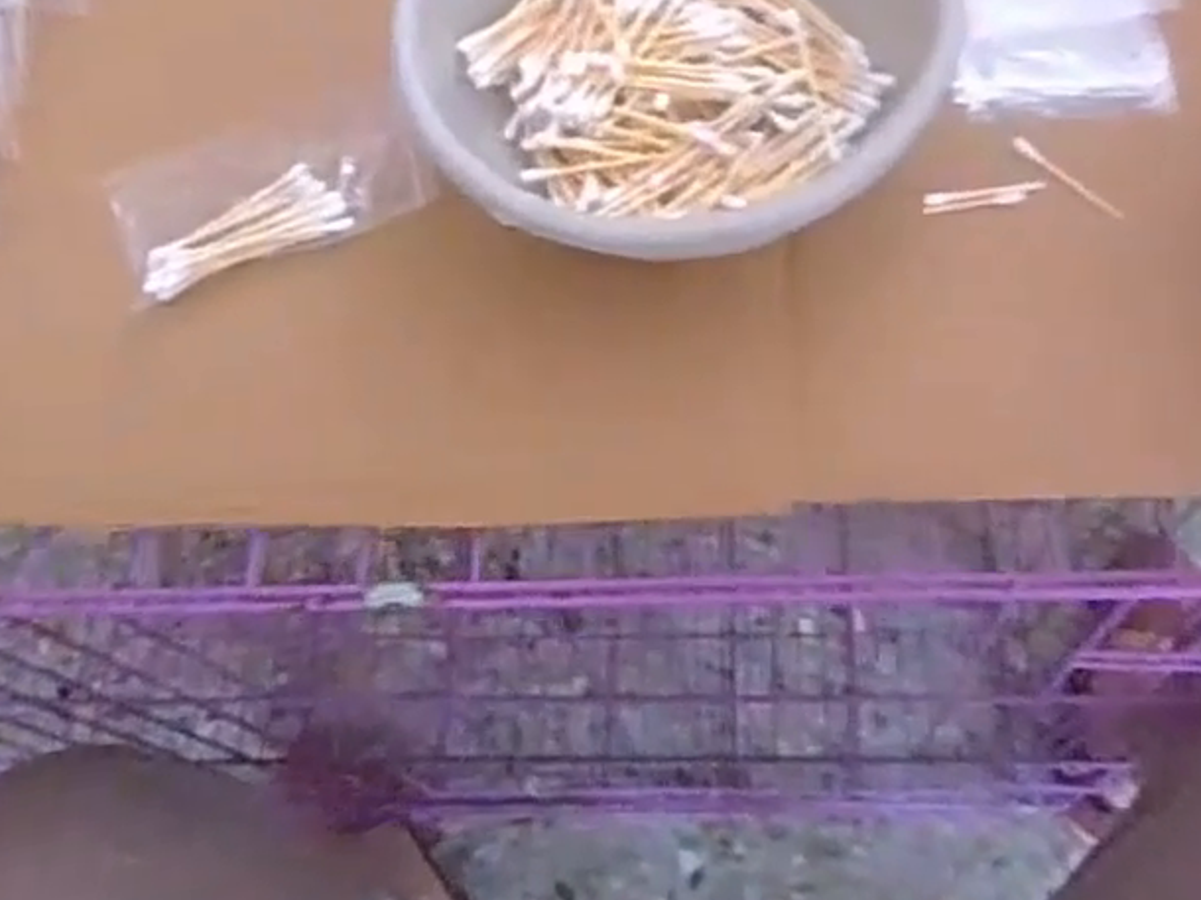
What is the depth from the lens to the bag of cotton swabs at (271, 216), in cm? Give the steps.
Opposite edges: (124, 243), (412, 142)
True size across the line of sight ≈ 11.6 cm
Size in pixels = √((412 - 124)² + (243 - 142)²) = 305 px
Focal length ≈ 1260 px
Depth = focal length × true size / size in pixels = 1260 × 11.6 / 305 = 47.9 cm
